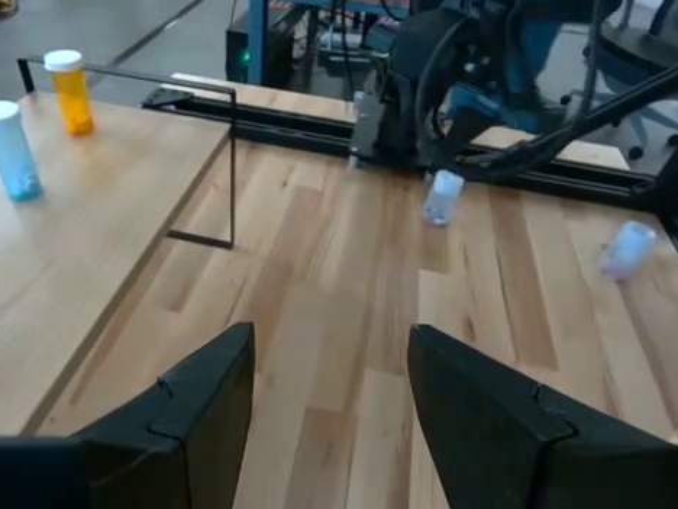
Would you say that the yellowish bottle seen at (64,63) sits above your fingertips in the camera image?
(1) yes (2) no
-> 1
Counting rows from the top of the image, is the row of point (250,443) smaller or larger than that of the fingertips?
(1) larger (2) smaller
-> 1
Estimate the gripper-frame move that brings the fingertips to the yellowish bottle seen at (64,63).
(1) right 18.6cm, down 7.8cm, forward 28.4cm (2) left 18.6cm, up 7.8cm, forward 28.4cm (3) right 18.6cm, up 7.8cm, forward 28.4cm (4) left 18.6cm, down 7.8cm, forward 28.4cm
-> 2
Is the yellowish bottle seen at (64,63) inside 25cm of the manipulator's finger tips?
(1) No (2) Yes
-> 1
